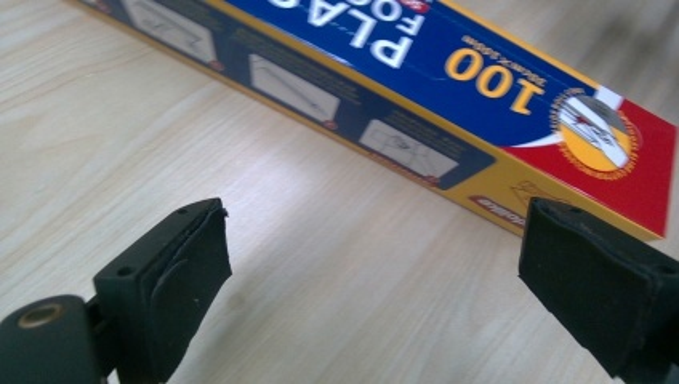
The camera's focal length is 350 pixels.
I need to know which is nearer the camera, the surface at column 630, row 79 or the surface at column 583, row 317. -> the surface at column 583, row 317
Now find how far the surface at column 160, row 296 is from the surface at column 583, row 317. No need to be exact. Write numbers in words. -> three inches
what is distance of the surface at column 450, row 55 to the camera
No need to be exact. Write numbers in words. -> five inches
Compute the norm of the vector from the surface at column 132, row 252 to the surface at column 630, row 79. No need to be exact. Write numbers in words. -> eleven inches
